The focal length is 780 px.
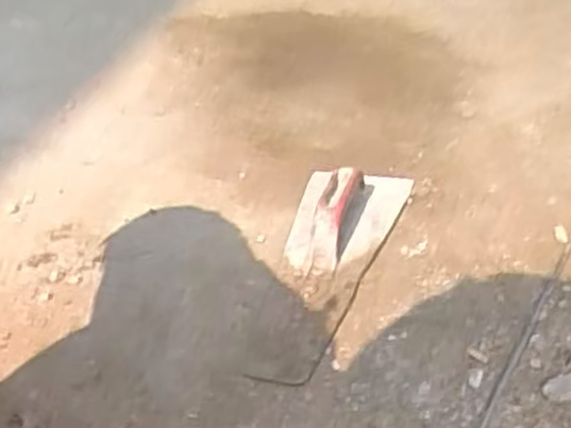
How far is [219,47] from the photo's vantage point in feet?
3.74

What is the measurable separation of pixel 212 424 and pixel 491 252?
0.967 ft

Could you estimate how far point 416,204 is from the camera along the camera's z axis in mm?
781

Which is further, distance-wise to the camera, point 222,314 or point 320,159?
point 320,159

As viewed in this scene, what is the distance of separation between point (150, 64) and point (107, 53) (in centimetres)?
12.2

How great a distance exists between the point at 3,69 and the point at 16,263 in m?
0.49

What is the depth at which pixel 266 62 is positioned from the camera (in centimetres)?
110.0

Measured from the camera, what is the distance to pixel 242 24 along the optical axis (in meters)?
1.17

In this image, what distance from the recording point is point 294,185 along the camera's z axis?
820 millimetres

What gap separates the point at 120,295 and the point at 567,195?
0.44 m

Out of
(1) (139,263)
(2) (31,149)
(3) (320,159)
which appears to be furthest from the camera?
(2) (31,149)

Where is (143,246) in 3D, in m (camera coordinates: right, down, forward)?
(-0.139, 0.032, 0.777)

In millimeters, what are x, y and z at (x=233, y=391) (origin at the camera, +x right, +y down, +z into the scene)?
(-40, 139, 614)

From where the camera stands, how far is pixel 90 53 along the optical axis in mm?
1203

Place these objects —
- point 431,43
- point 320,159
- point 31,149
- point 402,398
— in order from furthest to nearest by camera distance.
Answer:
point 431,43, point 31,149, point 320,159, point 402,398

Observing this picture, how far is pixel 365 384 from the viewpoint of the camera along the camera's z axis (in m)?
0.60

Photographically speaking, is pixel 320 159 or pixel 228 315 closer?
pixel 228 315

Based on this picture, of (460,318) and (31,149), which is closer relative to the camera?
(460,318)

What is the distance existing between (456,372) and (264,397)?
0.15 m

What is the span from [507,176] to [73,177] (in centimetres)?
47.8

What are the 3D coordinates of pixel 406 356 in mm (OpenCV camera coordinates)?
(98, 115, 623)

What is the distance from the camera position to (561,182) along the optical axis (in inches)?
30.82

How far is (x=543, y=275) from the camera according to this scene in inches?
26.73
